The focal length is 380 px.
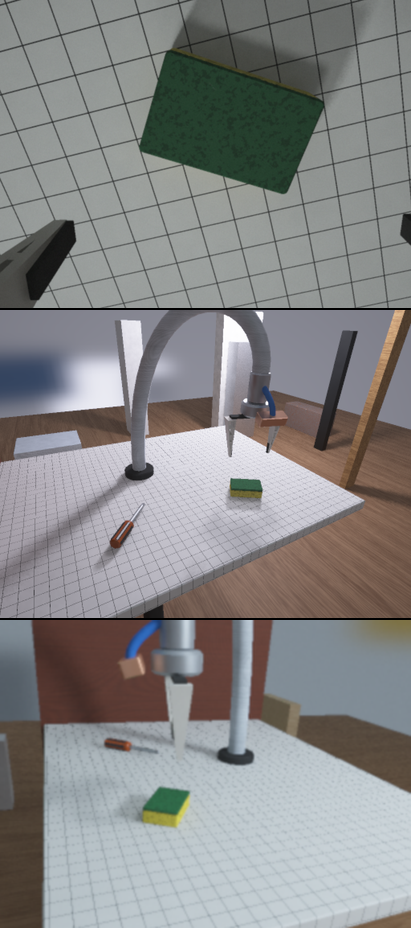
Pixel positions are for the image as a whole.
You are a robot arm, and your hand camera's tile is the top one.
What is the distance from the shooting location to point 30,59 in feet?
0.71

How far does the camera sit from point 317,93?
0.23 metres

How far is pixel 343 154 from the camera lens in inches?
9.37

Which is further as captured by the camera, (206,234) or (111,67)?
(206,234)

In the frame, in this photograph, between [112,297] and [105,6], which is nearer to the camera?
[105,6]

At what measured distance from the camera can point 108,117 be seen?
229mm

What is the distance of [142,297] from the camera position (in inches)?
10.74

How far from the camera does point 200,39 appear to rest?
215 mm

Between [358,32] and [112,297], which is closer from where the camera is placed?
[358,32]

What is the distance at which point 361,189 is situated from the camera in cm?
24.6

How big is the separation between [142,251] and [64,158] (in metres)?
0.08

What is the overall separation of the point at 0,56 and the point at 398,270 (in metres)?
0.29

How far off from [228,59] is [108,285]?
0.586 ft

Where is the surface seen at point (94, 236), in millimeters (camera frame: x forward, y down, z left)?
(256, 56, 75)

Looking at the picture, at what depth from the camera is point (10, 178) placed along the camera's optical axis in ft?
0.79

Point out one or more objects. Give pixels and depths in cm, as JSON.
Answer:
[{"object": "sponge", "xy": [229, 121], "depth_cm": 20.1}]

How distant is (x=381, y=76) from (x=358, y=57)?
0.061ft

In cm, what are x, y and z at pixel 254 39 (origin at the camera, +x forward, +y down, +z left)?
(21.5, -6.6, -2.8)
